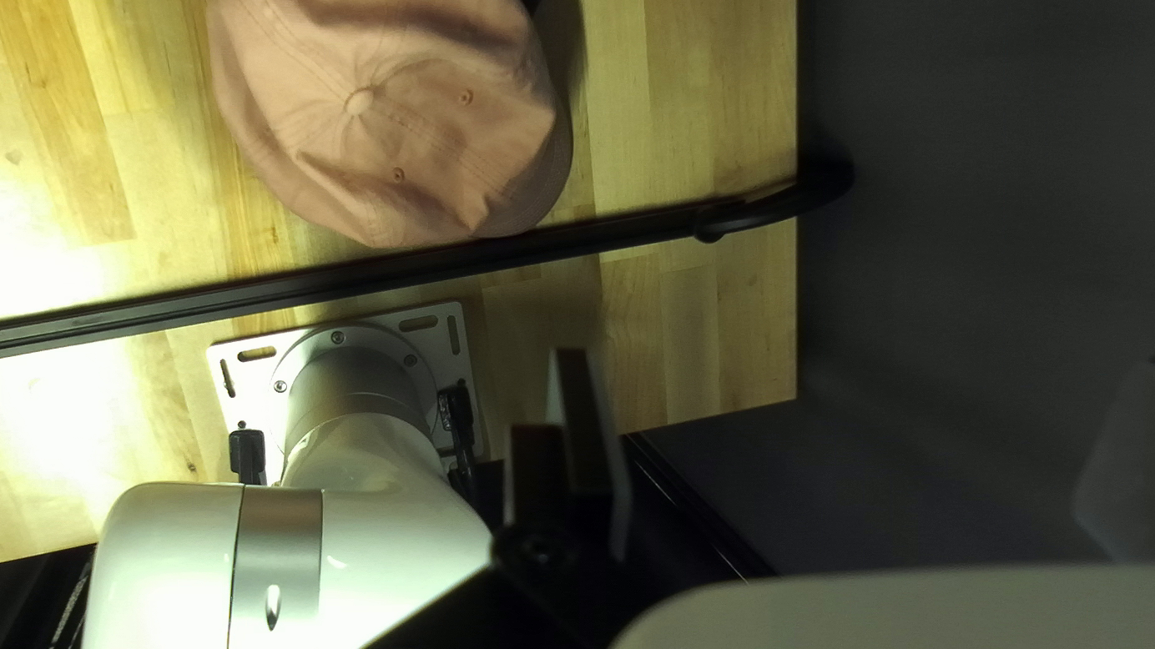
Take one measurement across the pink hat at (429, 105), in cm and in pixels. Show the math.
Actual size ≈ 19.0 cm
Edges: (219, 105), (562, 105)
Size in the image = 562 - 219 = 343 px
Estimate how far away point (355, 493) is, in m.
0.39
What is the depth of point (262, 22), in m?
0.42
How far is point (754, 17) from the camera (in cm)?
62.2
